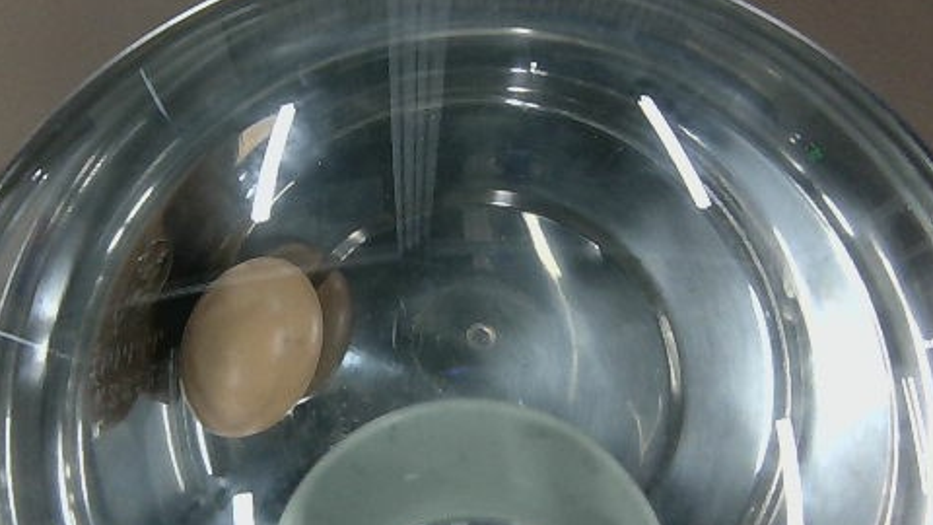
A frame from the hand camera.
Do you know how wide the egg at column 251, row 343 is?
Roughly 4.2cm.

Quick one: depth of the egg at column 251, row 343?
Roughly 27.1cm.

